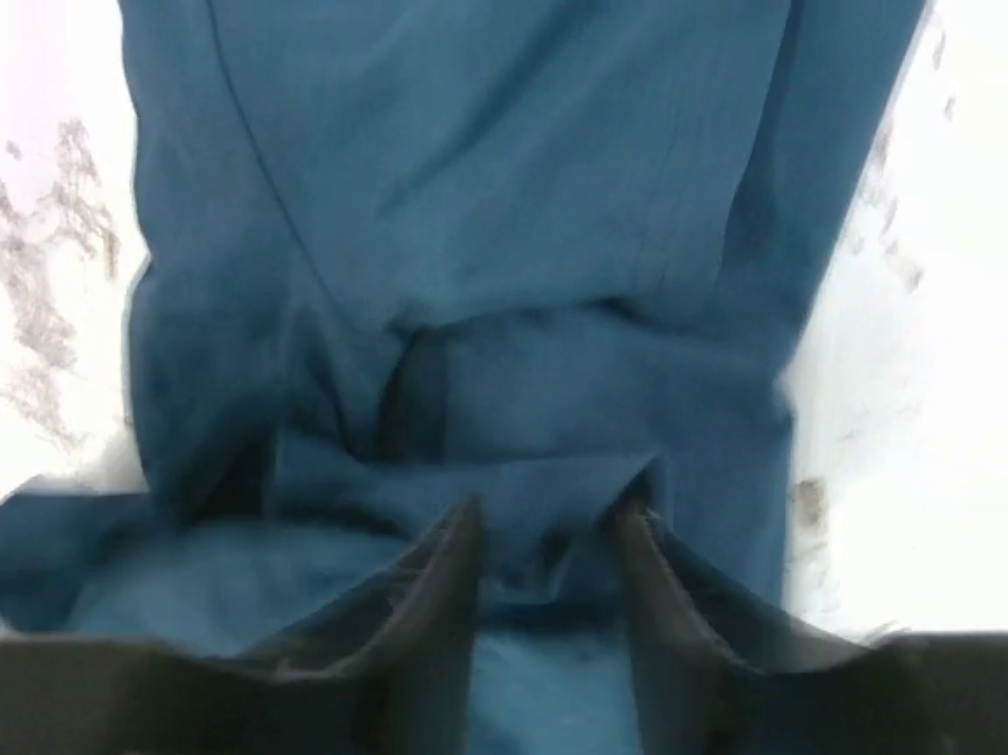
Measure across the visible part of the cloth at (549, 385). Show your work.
True span ~ 19.7 cm
Edges: (138, 288), (789, 443)
Span in pixels = sqrt((789 - 138)**2 + (443 - 288)**2) = 669 px
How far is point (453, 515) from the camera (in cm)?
13.4
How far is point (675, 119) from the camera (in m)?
0.162
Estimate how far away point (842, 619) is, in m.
0.183
